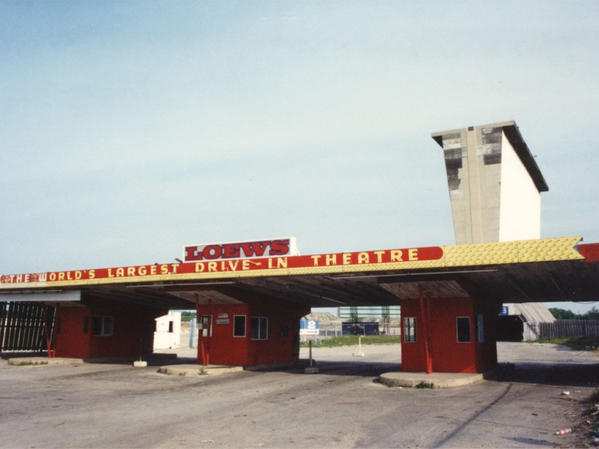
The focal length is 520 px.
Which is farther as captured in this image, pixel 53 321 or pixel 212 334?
pixel 53 321

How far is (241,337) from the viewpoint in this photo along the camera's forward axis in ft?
88.3

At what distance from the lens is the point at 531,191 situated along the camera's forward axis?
5783 cm

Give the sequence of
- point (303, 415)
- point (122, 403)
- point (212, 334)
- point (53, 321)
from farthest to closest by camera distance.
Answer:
point (53, 321), point (212, 334), point (122, 403), point (303, 415)

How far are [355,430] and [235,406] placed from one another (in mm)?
4988

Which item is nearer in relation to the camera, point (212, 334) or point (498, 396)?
point (498, 396)

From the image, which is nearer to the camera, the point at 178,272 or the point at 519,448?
the point at 519,448

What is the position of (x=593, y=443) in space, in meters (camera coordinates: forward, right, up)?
(9.44, 5.35, -3.98)

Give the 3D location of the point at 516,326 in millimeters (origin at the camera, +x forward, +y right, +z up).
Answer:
(35742, 14923, -7025)

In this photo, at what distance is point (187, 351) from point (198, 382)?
2592 cm

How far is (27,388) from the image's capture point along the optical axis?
19371mm

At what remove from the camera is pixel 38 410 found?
14.5 m

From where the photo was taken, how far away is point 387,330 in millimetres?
77259

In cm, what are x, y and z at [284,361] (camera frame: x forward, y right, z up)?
(2949, -83, -774)

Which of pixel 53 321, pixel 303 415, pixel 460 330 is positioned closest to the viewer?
pixel 303 415

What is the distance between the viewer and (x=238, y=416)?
13.3 meters

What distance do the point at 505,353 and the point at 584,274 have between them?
26474 millimetres

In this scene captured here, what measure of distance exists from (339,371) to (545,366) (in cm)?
1167

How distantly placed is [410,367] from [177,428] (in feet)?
42.7

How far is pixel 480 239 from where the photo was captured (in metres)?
44.5

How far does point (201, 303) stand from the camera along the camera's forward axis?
27.9 meters

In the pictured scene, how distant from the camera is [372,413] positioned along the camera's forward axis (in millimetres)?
13311

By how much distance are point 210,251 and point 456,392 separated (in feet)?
54.7
